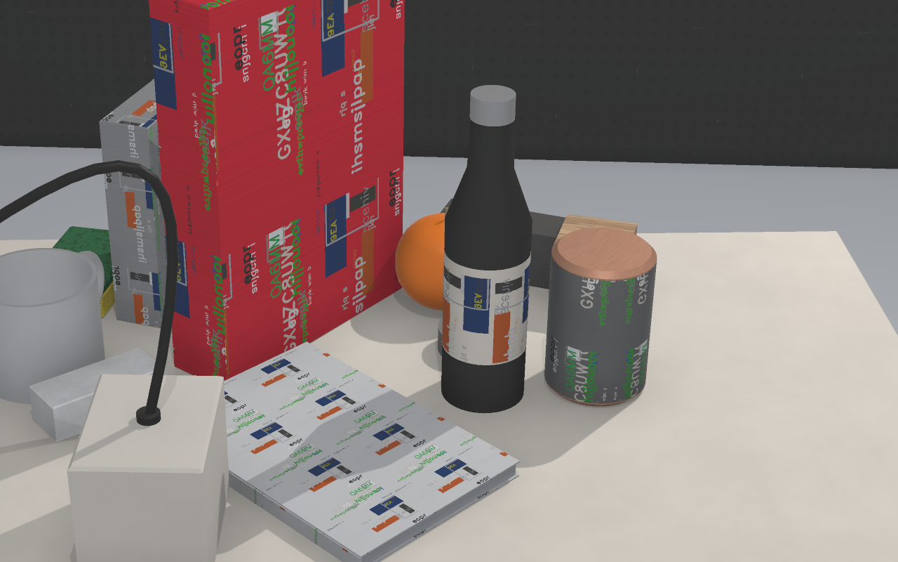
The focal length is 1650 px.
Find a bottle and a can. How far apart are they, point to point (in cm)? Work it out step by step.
Bottle: at (487, 265), depth ~ 111.5 cm
Can: at (599, 315), depth ~ 114.3 cm
Difference in the image plane ~ 8.5 cm
Depth difference = 114.3 - 111.5 = 2.8 cm
Straight-line distance = sqrt(difference in the image plane**2 + depth difference**2) = sqrt(8.5**2 + 2.8**2) = 8.9 cm
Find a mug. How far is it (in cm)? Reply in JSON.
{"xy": [51, 326], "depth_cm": 114.5}
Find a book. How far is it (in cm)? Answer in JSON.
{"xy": [350, 456], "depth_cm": 110.1}
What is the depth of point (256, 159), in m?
1.133
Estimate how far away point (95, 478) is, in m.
0.957
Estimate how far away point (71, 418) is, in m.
1.128
